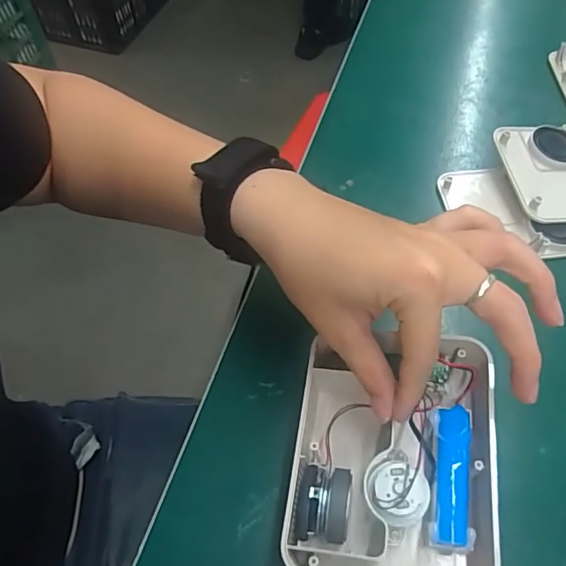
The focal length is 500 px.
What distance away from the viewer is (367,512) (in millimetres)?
257

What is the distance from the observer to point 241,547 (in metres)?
0.263

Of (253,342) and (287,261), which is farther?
(253,342)

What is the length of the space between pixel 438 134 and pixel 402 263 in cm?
28.0

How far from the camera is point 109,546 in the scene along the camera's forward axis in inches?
15.29

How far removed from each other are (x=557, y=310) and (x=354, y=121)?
304mm

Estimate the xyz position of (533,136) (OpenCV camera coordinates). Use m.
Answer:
(0.208, -0.121, 0.402)

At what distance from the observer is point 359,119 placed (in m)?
0.471

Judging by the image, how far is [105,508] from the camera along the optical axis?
405 millimetres

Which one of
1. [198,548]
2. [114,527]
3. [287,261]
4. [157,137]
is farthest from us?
[114,527]

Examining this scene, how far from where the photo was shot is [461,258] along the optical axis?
21.7 centimetres

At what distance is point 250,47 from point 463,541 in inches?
76.70

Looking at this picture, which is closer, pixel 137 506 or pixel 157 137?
pixel 157 137

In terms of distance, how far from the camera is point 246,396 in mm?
312

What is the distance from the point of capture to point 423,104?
46.7cm

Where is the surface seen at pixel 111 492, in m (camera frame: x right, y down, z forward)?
(-0.135, 0.168, 0.406)

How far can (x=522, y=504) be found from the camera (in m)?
0.261

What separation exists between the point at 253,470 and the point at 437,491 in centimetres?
10.6

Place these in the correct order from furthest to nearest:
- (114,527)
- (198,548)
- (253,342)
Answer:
(114,527) > (253,342) > (198,548)

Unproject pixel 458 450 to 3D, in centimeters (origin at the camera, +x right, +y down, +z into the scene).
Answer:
(9.0, 8.7, 24.5)

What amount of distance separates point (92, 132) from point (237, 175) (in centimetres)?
11.0

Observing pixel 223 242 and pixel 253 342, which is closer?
pixel 223 242

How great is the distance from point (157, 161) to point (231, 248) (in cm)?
7.0
